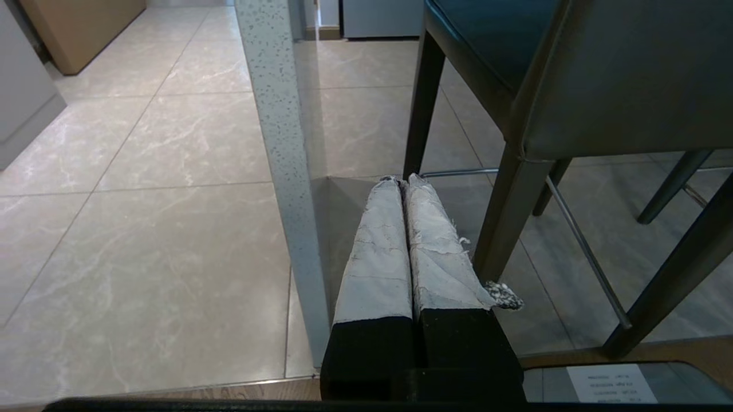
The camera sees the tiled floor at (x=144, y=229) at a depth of 39.8 in.
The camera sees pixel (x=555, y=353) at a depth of 30.9 in.
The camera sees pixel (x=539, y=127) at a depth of 13.7 in.
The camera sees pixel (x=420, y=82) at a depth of 29.5 in.
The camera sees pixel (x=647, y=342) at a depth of 31.8 in.
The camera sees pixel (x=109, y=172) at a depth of 46.7 in.
